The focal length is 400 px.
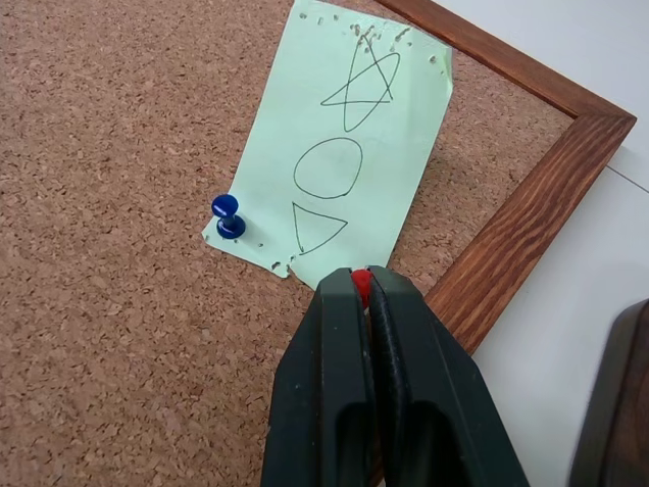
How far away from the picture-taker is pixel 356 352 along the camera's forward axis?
6.7 centimetres

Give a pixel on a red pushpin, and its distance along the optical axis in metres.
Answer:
(360,286), 0.092 metres

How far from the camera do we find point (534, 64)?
166 mm

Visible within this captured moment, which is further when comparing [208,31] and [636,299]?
[208,31]

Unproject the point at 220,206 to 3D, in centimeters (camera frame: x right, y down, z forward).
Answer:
(-2.6, -0.9, 10.1)

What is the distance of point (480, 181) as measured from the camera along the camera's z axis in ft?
0.434

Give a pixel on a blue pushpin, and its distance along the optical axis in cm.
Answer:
(230, 215), 10.3 cm

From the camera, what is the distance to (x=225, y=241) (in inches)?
4.32

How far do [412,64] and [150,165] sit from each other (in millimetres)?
82

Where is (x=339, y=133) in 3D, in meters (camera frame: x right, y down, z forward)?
(0.004, -0.032, 0.116)

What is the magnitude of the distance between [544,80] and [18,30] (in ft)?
0.658

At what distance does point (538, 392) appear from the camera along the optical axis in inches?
4.36

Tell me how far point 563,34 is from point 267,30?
0.157 m

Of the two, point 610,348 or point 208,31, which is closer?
point 610,348

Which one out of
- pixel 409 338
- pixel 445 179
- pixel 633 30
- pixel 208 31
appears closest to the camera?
pixel 409 338

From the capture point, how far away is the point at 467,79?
159mm

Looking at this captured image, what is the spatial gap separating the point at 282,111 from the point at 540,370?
10.4 cm

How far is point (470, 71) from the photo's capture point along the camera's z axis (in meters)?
0.162

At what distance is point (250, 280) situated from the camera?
0.346 feet
